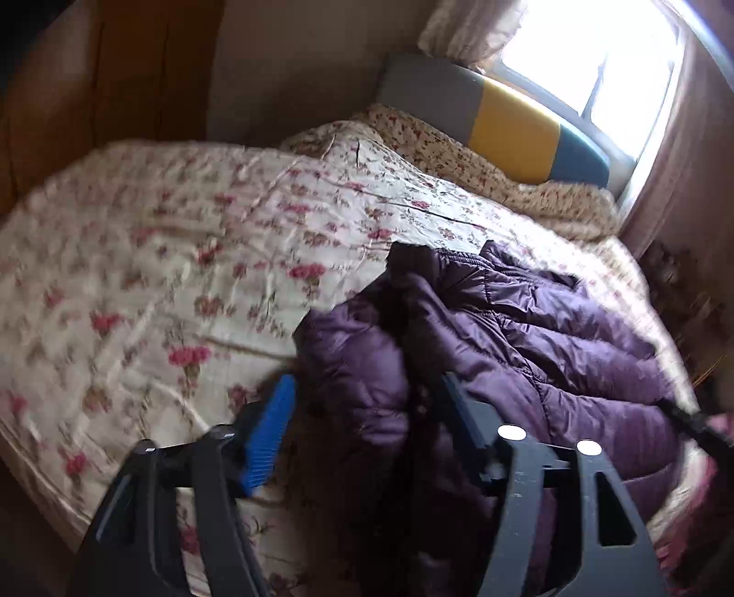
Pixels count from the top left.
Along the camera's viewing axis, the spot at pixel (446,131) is 805 millimeters out.
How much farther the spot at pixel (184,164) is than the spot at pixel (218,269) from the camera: 119 millimeters.
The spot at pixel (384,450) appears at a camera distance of 105 millimeters.
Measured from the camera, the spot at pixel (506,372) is 121 millimeters away.
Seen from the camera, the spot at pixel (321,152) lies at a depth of 517 millimeters.
